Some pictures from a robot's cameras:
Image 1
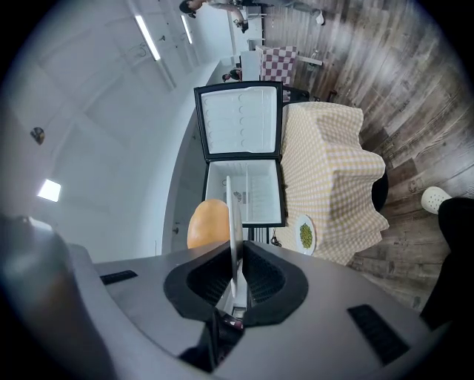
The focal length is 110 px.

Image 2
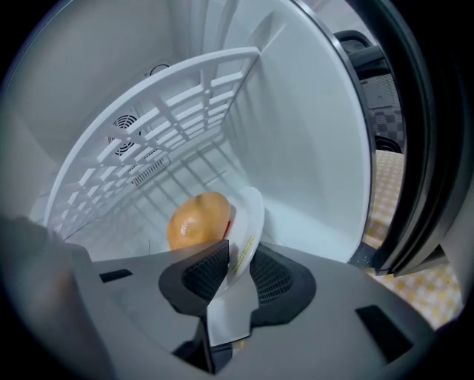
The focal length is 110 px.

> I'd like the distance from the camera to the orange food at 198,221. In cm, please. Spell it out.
Twelve centimetres
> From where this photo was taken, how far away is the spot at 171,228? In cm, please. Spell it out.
Twelve centimetres
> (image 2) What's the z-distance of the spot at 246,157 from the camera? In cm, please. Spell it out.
Nineteen centimetres
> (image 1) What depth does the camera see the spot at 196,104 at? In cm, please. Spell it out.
Fifty-two centimetres
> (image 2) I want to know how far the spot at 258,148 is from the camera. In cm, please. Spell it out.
Thirteen centimetres
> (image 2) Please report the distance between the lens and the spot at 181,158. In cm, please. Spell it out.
Twenty centimetres
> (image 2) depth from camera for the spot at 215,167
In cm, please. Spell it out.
Twenty-three centimetres
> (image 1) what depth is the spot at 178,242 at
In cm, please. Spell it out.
Two hundred eighty-one centimetres
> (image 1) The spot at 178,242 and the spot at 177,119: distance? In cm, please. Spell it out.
Three hundred twenty-one centimetres
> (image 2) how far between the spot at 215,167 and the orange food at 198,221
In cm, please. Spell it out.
Thirteen centimetres
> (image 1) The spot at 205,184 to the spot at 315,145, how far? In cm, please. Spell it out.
Sixty centimetres
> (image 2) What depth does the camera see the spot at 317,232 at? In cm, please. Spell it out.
Eleven centimetres
